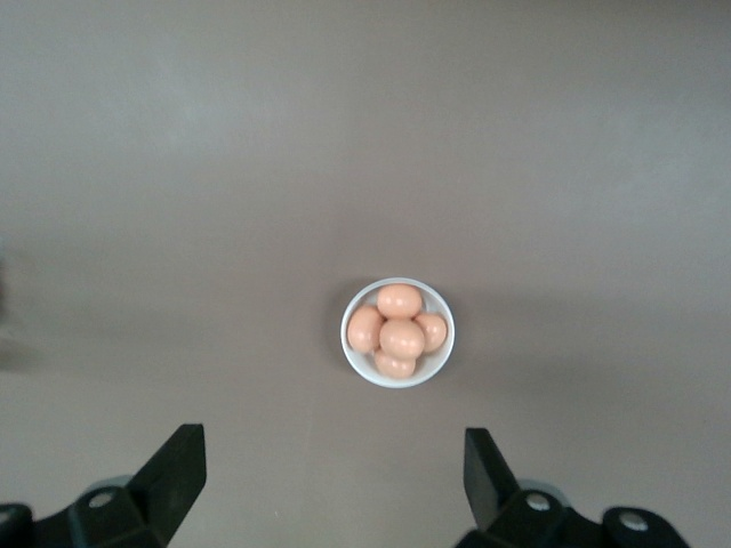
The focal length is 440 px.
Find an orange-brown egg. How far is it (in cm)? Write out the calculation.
Location: (367, 320)
Edges: (360, 350), (369, 304)
Span in the image = √((369 - 360)² + (350 - 304)²) = 47 px
Physical span ≈ 4.9 cm
Depth = focal length × physical span / span in the image = 440 × 4.9 / 47 = 45.9 cm
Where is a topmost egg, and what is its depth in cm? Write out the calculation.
Location: (400, 299)
Edges: (377, 301), (422, 301)
Span in the image = 422 - 377 = 45 px
Physical span ≈ 4.7 cm
Depth = focal length × physical span / span in the image = 440 × 4.7 / 45 = 46.0 cm
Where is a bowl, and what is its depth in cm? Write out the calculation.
Location: (430, 362)
Edges: (340, 332), (454, 332)
Span in the image = 454 - 340 = 114 px
Physical span ≈ 12.0 cm
Depth = focal length × physical span / span in the image = 440 × 12.0 / 114 = 46.3 cm
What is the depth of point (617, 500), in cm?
55.5
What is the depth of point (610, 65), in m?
0.458
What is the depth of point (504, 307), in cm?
51.0
